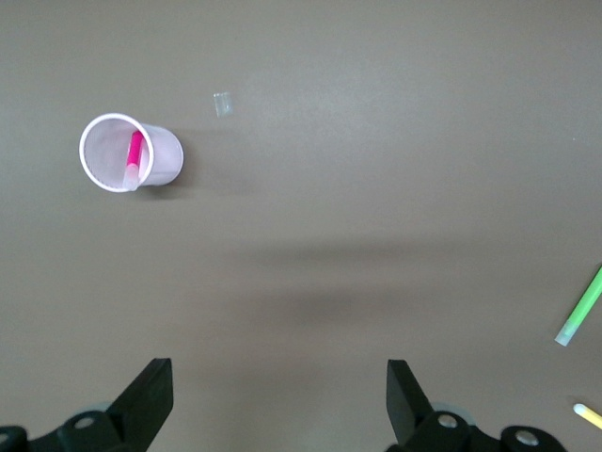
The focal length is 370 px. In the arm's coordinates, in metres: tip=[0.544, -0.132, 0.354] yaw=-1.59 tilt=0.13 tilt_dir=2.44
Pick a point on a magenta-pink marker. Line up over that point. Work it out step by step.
Magenta-pink marker: at (133, 165)
Where the gripper would land: (316, 226)
Gap right in the picture ≈ -0.215 m
Gap up in the picture ≈ 0.092 m
Picture right, in the arm's axes = (cos(yaw), sin(yaw)) = (cos(-1.59), sin(-1.59)) = (-0.019, -1.000)
Picture up, in the arm's axes = (-sin(yaw), cos(yaw)) = (1.000, -0.019)
Move = gap right × picture right + gap up × picture up = -0.215 × (-0.019, -1.000) + 0.092 × (1.000, -0.019) = (0.096, 0.213) m
Goal = tip + move = (0.544, -0.132) + (0.096, 0.213) = (0.640, 0.081) m
Length of the move = √(0.096² + 0.213²) = 0.234 m
Lined up to begin with (within 0.02 m)? 0.234 ≥ 0.02, so no
